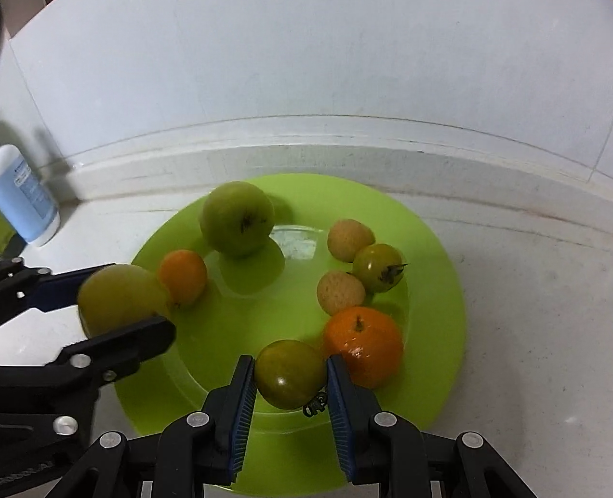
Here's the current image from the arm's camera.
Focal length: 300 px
Input: depth of the point at <291, 383>
In inches, please. Number only.
Output: 3.9
Input: Find the distance between the point at <111, 133> and the camera. In inches, please. Number only.
Output: 9.7
Input: Give me the depth of the point at <70, 255>. In inches, please. Number only.
Output: 9.4
Input: What's the camera depth reading for the point at <296, 164>, in inches? Number only.
Output: 9.7
